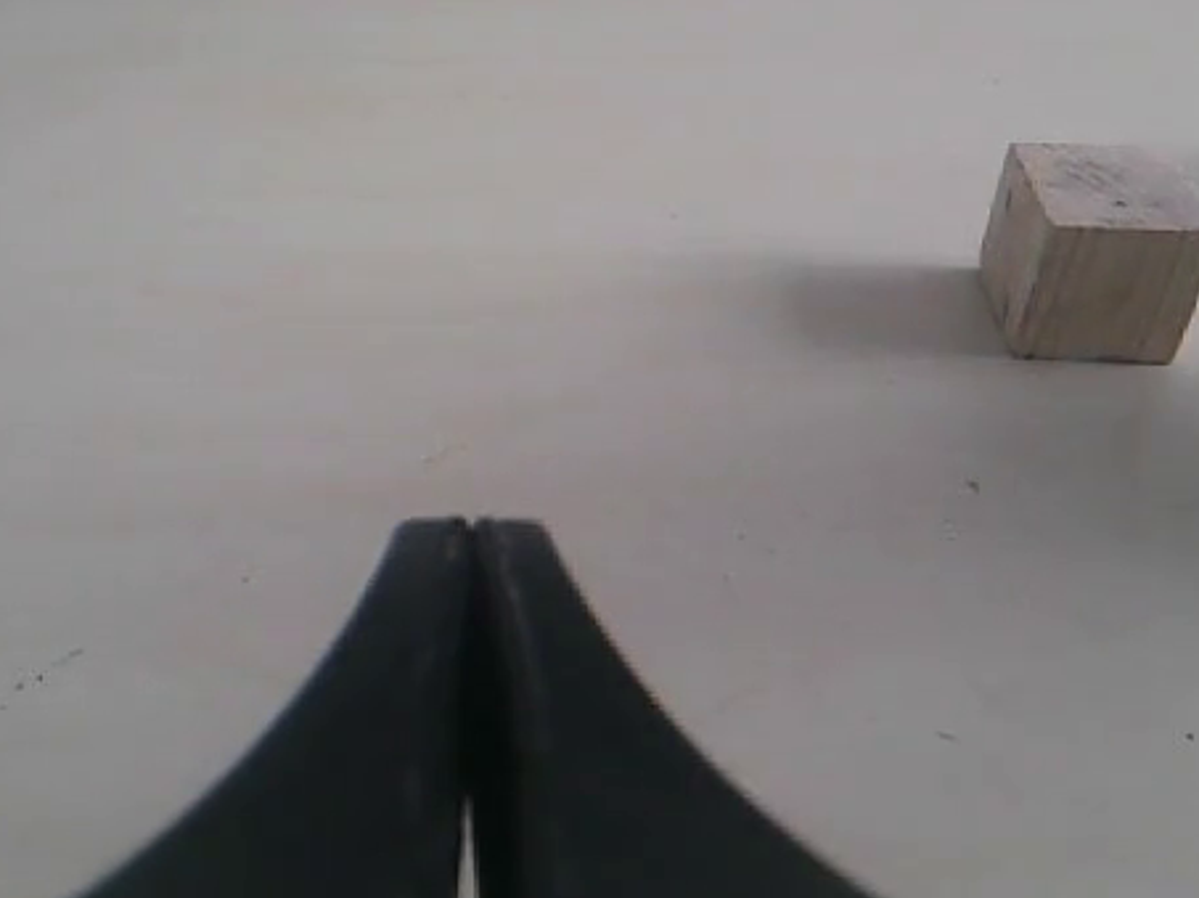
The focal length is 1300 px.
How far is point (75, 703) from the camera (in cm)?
31.3
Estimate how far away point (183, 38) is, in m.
0.608
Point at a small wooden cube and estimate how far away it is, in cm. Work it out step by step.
Location: (1099, 247)
Edges: (1094, 358), (1105, 146)
Apparent size = √((1105 − 1094)² + (358 − 146)²) = 212 px
Physical size ≈ 6.7 cm
Depth = focal length × physical size / apparent size = 1300 × 6.7 / 212 = 41.1 cm
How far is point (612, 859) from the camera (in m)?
0.067
